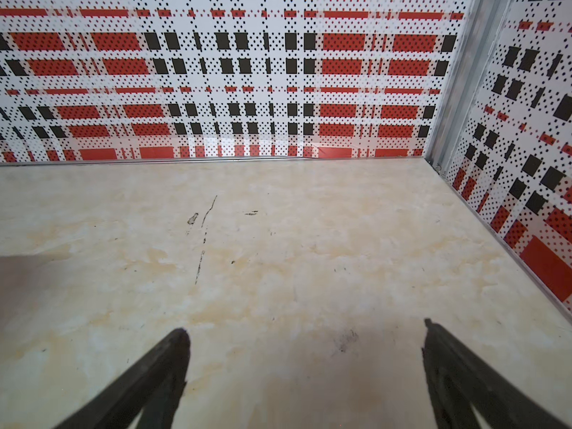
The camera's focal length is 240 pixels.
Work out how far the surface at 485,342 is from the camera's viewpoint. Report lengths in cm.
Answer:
Estimated at 19.2 centimeters.
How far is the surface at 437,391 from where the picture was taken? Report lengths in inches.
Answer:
Maybe 3.4 inches.
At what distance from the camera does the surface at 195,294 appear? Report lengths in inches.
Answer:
Its depth is about 9.8 inches.
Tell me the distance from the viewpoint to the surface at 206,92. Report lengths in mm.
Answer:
I'd estimate 432 millimeters.
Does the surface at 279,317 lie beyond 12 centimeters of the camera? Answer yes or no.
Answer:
Yes.
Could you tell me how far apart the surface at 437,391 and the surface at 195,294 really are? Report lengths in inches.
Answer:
Best guess: 8.6 inches.
